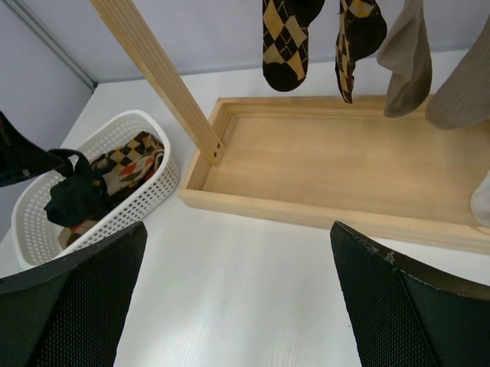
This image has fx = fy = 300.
[request] Is the statement 'the argyle sock at column 361, row 36 is to the left of the gripper, as the camera sees it' true or false?
[reply] false
[request] The argyle sock at column 361, row 36 lands on which side, left or right, if the image is flipped top-to-bottom?
[reply] right
